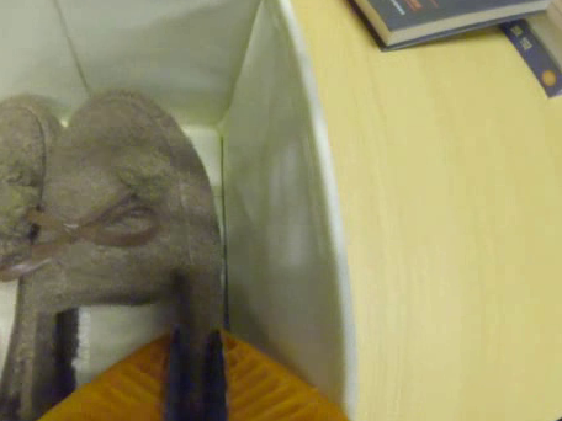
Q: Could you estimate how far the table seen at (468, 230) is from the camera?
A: I'd estimate 31.8 centimeters.
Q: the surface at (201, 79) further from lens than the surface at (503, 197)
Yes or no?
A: no
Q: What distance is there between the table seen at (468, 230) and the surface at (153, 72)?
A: My estimate is 28.5 centimeters.
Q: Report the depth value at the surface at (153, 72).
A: Roughly 19.5 centimeters from the viewpoint.
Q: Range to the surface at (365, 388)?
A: The depth is 26.2 centimeters.
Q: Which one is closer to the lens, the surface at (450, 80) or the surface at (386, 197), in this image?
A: It's the surface at (386, 197).
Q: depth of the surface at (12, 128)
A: The camera is 18.0 centimeters from the surface at (12, 128).
